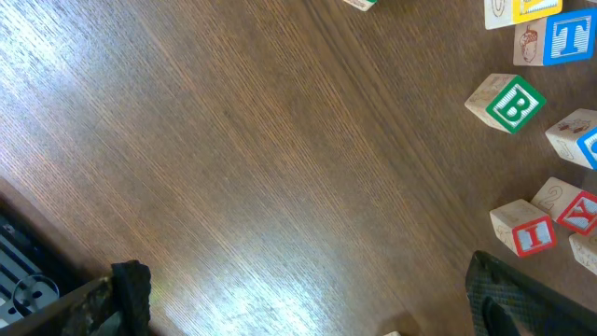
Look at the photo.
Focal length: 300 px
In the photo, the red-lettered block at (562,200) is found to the right of the gripper.
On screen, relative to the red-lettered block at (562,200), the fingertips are lower.
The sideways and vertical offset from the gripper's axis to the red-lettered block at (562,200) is 0.211 meters to the right and 0.055 meters down.
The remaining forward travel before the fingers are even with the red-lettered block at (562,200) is 0.134 meters.
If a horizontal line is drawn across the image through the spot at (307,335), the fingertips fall above it.
